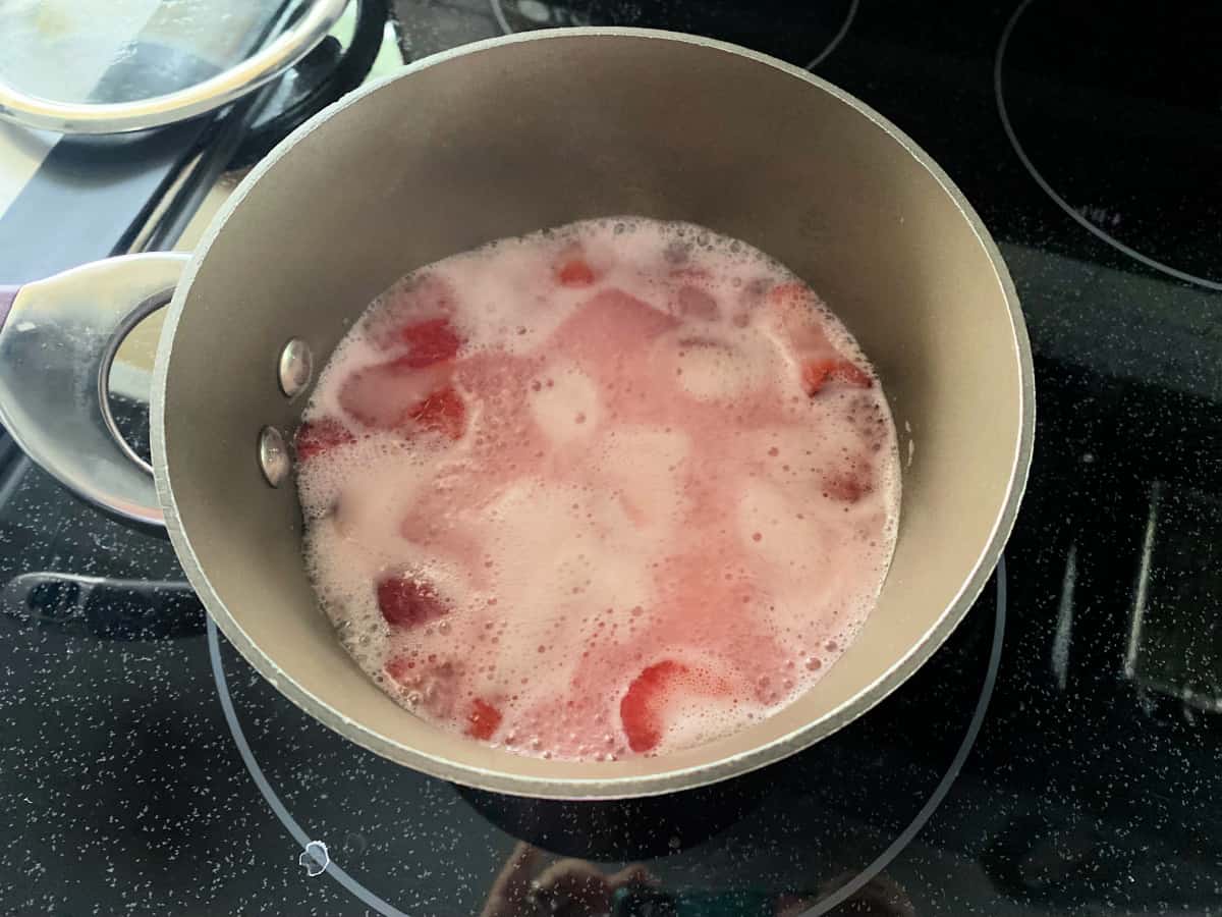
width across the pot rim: 0.184 meters.
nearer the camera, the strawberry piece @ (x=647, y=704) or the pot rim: The pot rim.
